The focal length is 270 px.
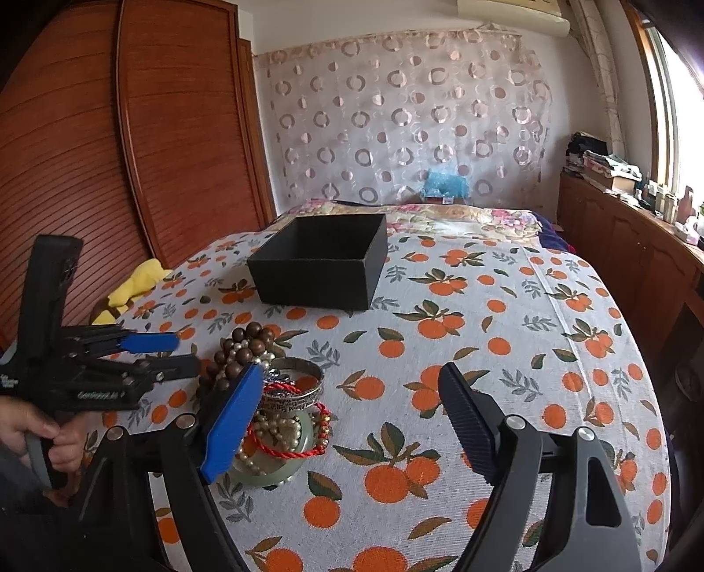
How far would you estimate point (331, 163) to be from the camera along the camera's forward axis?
6.754 ft

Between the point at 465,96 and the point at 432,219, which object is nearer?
the point at 432,219

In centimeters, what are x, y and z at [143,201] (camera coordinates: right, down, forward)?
(-73.3, -33.6, 70.6)

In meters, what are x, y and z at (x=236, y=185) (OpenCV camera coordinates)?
(-0.573, -0.562, 1.195)

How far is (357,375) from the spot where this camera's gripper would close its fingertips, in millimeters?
77

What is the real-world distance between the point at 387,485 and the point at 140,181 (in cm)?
106.9

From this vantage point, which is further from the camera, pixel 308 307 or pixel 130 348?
pixel 308 307

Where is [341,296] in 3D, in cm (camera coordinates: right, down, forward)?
(-0.9, 0.0, 26.2)

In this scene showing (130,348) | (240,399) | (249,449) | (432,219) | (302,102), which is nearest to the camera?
(240,399)

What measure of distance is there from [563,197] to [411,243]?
203.5 centimetres

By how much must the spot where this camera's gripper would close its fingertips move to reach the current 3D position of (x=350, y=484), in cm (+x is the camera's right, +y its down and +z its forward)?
(-0.1, 7.5, 0.4)

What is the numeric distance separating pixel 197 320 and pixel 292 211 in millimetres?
1319

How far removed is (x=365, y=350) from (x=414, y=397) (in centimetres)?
6.1

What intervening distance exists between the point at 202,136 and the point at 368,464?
129.2 cm

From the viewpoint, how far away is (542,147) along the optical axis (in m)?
1.427

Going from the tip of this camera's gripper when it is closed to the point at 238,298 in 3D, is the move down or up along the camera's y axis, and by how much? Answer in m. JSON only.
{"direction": "up", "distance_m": 0.034}

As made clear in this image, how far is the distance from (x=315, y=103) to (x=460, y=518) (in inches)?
94.36

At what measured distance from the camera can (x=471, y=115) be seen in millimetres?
1522

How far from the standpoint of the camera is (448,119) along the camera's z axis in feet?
5.281

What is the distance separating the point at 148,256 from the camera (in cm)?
79.8

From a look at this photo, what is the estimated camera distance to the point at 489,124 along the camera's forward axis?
150.7cm

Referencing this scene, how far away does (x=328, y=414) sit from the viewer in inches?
6.86

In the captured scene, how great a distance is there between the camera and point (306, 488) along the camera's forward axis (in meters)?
0.133

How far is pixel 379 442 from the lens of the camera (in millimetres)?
155

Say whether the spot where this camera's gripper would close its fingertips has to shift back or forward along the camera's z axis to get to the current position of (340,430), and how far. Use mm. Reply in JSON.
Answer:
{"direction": "forward", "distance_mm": 36}

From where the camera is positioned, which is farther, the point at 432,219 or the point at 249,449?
the point at 432,219

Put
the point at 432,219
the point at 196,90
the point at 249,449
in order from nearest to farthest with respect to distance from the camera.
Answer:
the point at 249,449
the point at 196,90
the point at 432,219
